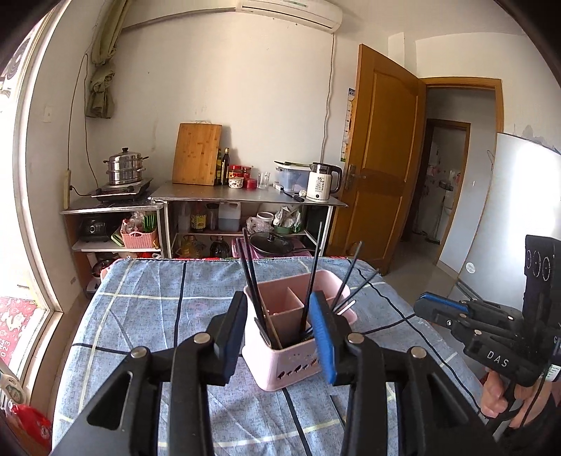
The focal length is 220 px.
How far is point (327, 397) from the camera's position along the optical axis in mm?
260

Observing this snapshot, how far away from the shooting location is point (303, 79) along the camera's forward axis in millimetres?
1325

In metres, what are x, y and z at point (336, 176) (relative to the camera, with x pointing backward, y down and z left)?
(-1.291, -0.412, -0.373)

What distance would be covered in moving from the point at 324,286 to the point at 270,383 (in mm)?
176

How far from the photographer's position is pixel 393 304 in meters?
0.482

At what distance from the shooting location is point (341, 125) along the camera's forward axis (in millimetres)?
1574

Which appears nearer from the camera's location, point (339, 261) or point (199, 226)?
point (339, 261)

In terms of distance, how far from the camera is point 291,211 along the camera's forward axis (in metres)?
1.606

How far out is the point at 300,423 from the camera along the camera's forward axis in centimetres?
21.7

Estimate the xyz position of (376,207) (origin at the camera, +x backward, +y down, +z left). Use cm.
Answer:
(-158.7, -26.8, -79.4)

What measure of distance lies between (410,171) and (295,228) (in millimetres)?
1133

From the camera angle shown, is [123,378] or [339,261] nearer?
[123,378]

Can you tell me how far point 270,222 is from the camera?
160.3 cm

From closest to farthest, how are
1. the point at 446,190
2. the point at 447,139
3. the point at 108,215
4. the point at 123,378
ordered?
the point at 123,378 < the point at 108,215 < the point at 447,139 < the point at 446,190

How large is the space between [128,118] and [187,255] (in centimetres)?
112.9

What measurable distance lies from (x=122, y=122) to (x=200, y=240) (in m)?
1.122

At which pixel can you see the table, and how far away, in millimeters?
[147,315], 353 millimeters

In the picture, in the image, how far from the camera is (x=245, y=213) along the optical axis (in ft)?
5.288

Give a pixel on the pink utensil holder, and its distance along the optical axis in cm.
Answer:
(298, 357), 25.5 cm
